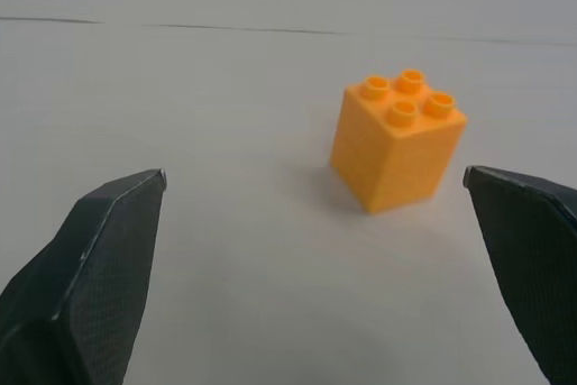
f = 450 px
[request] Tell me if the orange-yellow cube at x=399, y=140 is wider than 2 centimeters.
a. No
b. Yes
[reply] b. Yes
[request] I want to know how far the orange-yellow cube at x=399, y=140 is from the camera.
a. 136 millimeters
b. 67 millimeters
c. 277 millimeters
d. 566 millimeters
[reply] a. 136 millimeters
